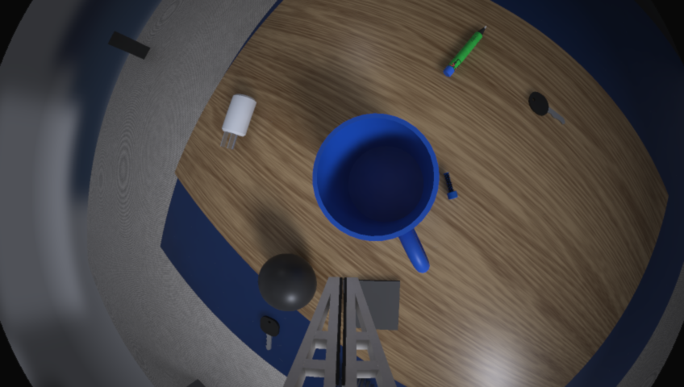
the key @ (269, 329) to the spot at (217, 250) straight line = 12.4 centimetres
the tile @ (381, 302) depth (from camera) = 20.1 centimetres
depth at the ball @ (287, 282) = 17.6 centimetres
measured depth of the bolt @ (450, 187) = 18.3 centimetres
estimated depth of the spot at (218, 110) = 26.8 centimetres
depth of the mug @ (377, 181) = 20.4 centimetres
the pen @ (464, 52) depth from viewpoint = 17.5 centimetres
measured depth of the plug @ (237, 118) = 22.6 centimetres
